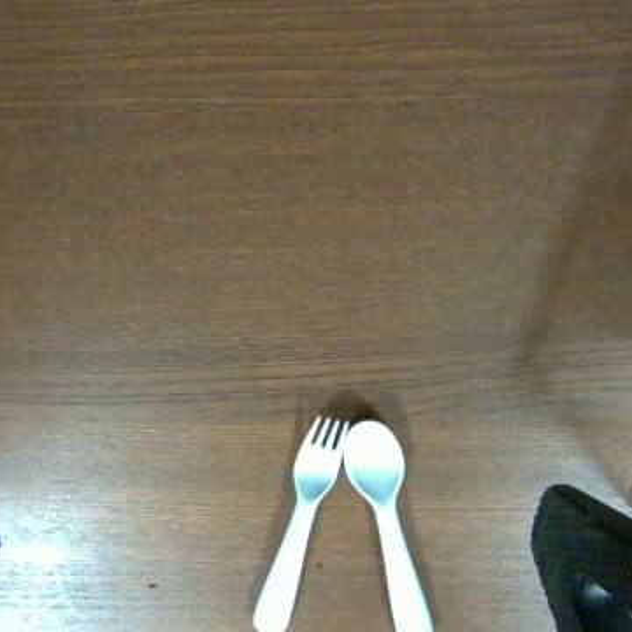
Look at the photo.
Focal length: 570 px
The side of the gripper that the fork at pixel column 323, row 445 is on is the right.
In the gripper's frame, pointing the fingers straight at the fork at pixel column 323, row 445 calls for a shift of 31mm right and 139mm down.
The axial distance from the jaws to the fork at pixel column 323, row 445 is 194mm.
